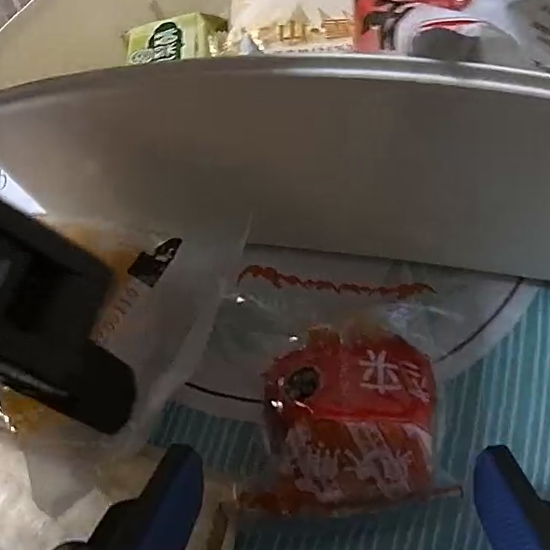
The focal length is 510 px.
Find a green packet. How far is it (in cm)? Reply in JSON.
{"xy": [185, 36], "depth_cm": 18.7}
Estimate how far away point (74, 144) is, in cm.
14.8
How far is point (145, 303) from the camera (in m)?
0.141
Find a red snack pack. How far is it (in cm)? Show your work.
Pixel: (352, 401)
Edge pixels: (336, 512), (341, 333)
Size in the image = √((341 - 336)² + (512 - 333)²) = 179 px
Real size ≈ 4.7 cm
Distance = focal length × real size / size in the image = 510 × 4.7 / 179 = 13.4 cm
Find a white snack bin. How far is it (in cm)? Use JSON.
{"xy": [482, 167], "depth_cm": 12.6}
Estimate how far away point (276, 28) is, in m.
0.224
